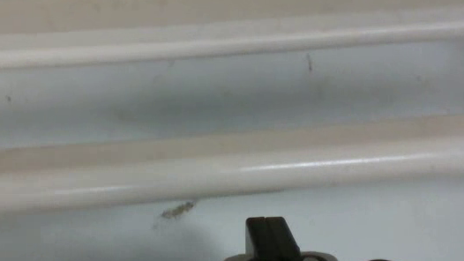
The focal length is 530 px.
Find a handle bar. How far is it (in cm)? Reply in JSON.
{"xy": [182, 181], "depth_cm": 14.1}
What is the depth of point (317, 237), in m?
0.262
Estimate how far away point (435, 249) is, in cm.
26.2
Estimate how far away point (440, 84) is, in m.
0.295
